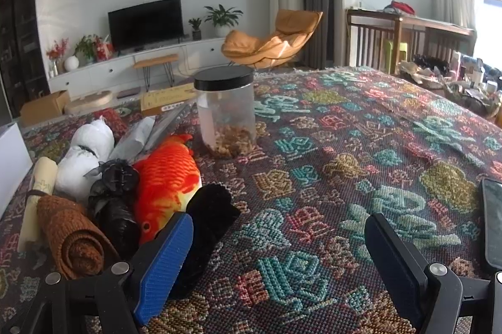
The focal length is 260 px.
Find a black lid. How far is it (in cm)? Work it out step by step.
Pixel: (224, 78)
Opposite edges: (193, 80), (253, 75)
Size in pixels = √((253 - 193)² + (80 - 75)²) = 60 px
Physical size ≈ 8.2 cm
Distance = focal length · physical size / size in pixels = 260 · 8.2 / 60 = 35.5 cm
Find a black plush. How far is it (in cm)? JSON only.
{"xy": [208, 225], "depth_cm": 22.5}
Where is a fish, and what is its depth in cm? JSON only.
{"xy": [167, 187], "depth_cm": 25.9}
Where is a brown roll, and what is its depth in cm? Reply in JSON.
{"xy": [70, 237], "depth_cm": 14.5}
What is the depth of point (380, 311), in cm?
16.9
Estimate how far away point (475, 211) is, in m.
0.249
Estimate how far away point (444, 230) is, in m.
0.234
